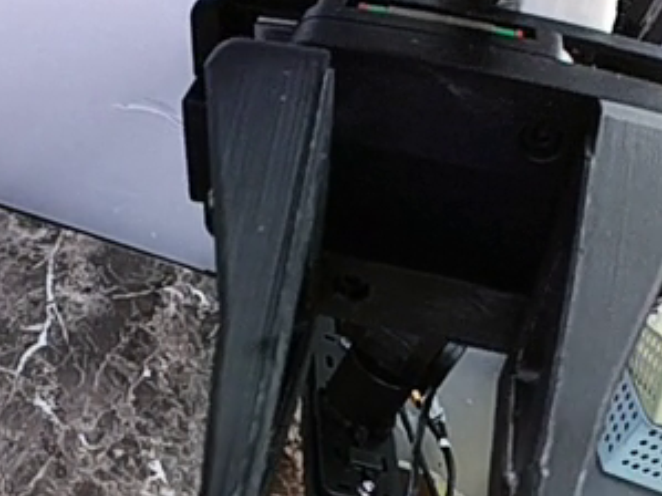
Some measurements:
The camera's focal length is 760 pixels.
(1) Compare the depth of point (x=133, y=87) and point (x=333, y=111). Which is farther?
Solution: Point (x=133, y=87).
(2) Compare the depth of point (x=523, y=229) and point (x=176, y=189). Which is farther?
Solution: Point (x=176, y=189).
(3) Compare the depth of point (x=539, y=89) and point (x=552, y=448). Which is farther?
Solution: Point (x=539, y=89).
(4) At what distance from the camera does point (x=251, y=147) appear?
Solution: 11.2cm.
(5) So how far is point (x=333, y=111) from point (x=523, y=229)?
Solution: 4.2cm.
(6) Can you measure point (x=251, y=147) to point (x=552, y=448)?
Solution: 6.0cm.
